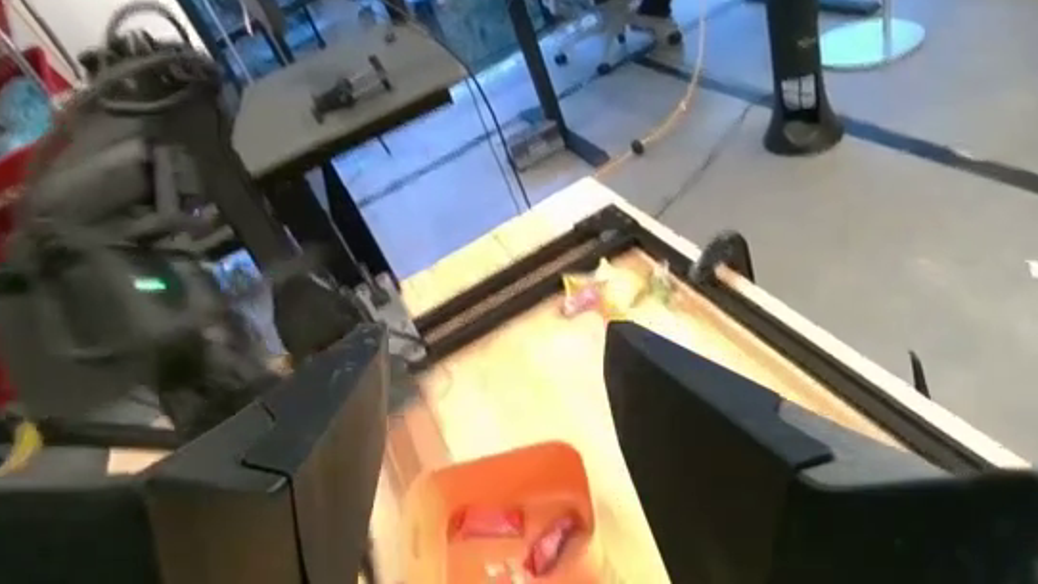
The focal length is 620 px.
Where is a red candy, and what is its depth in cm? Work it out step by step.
Pixel: (479, 523)
Edge pixels: (449, 523), (523, 523)
Apparent size = 523 - 449 = 74 px
Actual size: about 6.6 cm
Distance from the camera = focal length * actual size / apparent size = 620 * 6.6 / 74 = 55.3 cm
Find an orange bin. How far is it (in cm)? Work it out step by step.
Pixel: (531, 479)
Edge pixels: (405, 513), (592, 513)
Apparent size = 592 - 405 = 187 px
Actual size: about 15.7 cm
Distance from the camera = focal length * actual size / apparent size = 620 * 15.7 / 187 = 52.1 cm
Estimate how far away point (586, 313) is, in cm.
69.3
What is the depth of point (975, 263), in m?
1.547
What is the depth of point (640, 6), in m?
3.226
